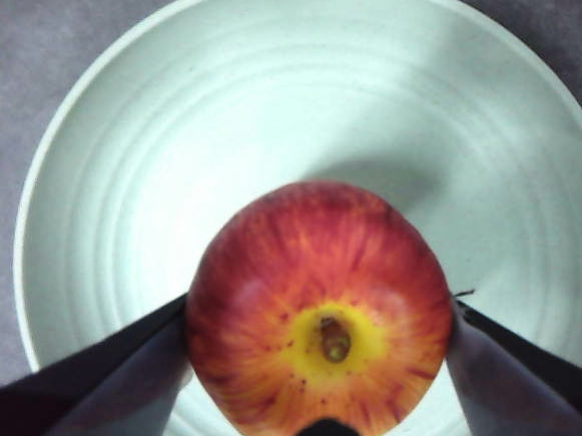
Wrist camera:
sensor-to-plate distance	0.160 metres.
breadth of the apple	0.063 metres.
measured depth of the apple	0.102 metres.
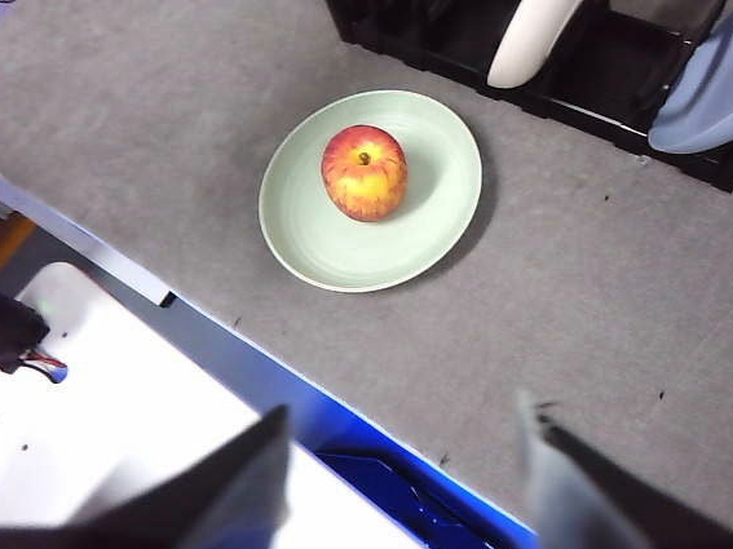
sensor-to-green plate distance	0.505 metres.
breadth of the green plate	0.198 metres.
measured depth of the apple	0.463 metres.
